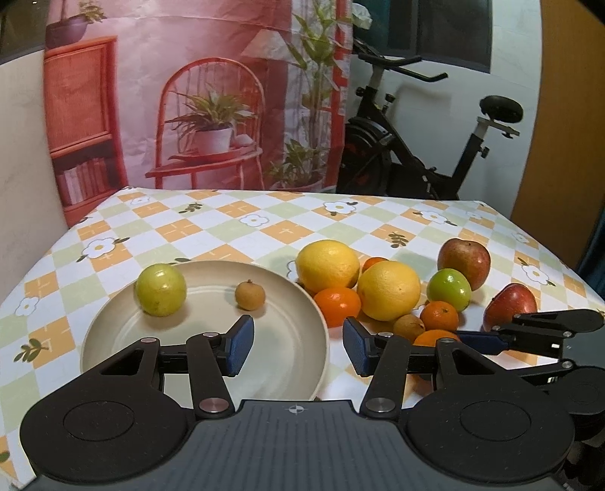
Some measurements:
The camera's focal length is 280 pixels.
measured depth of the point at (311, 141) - 120.9 cm
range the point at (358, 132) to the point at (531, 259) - 117.5 cm
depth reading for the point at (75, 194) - 59.3 cm
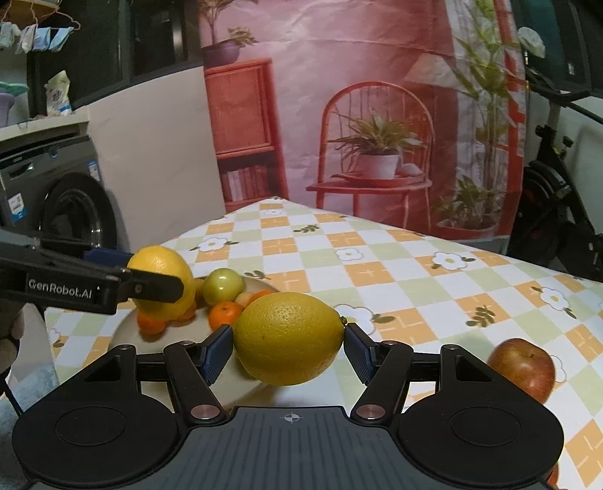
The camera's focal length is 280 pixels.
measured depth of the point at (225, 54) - 66.4 cm
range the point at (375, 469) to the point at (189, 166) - 125.3 cm
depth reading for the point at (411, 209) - 94.9 cm
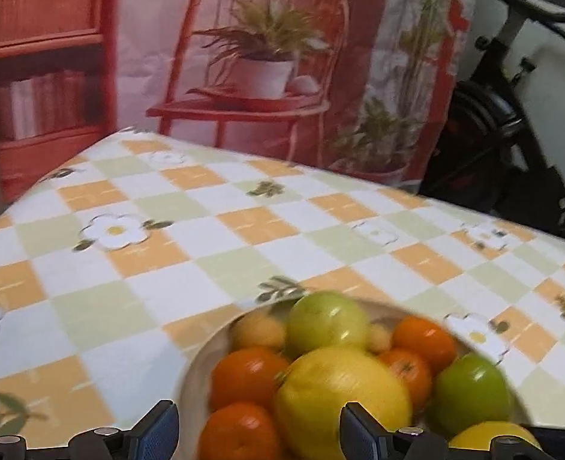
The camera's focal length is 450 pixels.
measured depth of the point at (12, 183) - 67.7 cm
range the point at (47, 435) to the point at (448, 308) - 30.0 cm
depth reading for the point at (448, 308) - 34.3 cm
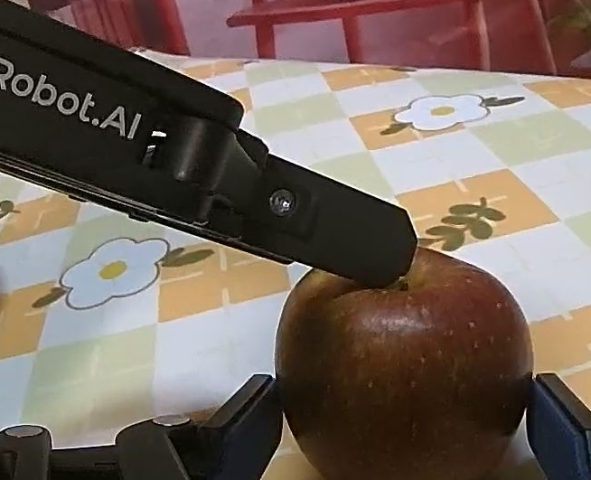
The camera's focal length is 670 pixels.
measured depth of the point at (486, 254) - 24.8 cm
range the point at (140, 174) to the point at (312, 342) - 5.0 cm
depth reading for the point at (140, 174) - 9.5 cm
